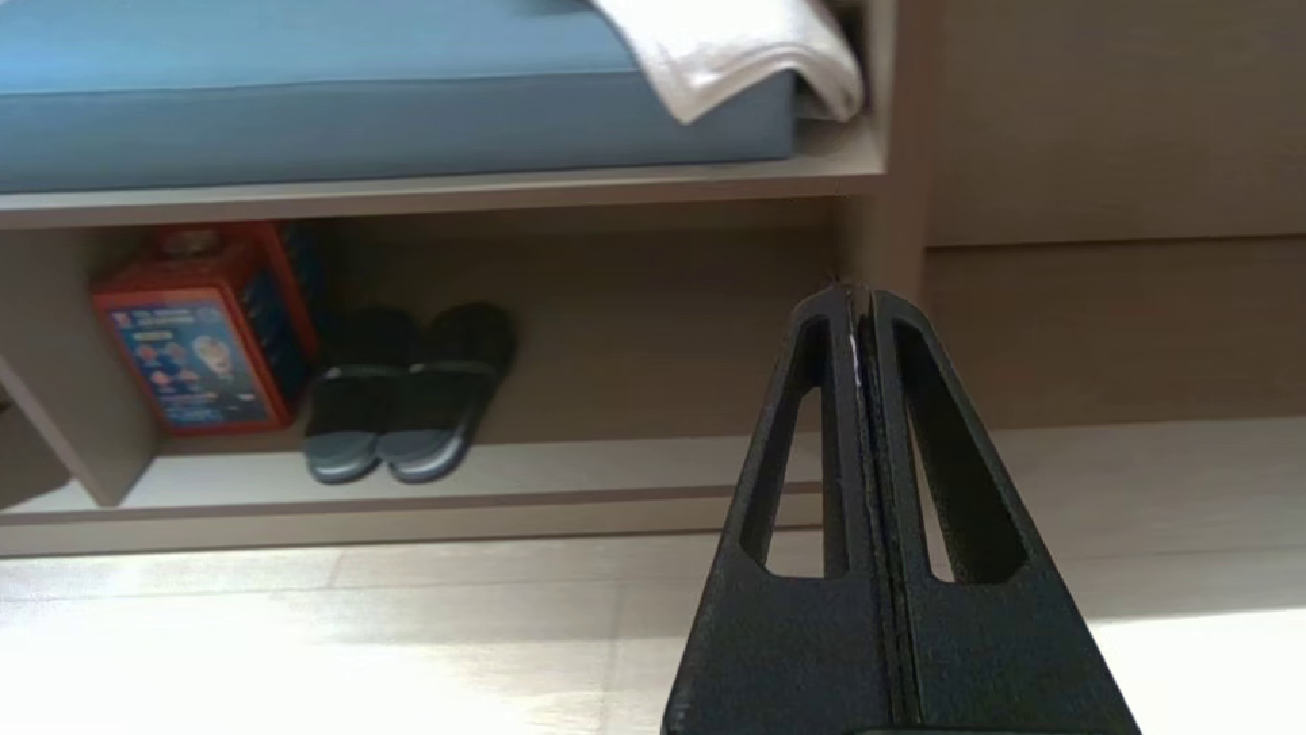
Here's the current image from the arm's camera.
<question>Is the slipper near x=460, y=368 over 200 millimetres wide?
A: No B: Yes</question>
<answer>A</answer>
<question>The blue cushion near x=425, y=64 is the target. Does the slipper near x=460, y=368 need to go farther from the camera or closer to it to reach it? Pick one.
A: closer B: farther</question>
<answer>A</answer>
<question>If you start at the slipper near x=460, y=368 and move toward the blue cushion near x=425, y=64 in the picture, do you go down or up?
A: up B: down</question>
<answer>A</answer>
